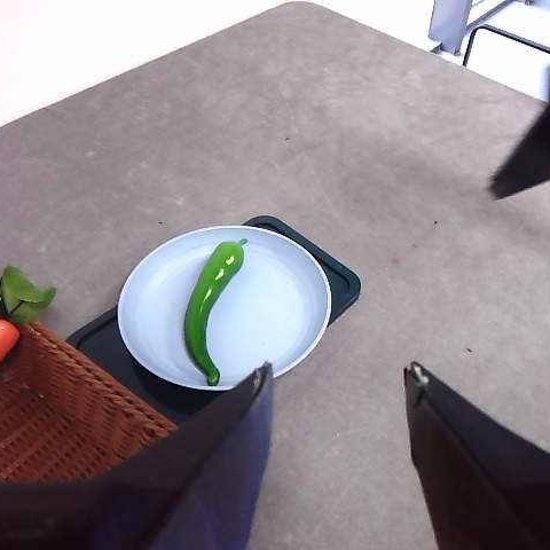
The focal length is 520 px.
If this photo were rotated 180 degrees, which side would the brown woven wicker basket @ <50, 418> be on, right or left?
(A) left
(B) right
(B)
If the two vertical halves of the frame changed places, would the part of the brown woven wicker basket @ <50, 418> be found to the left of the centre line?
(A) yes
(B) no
(B)
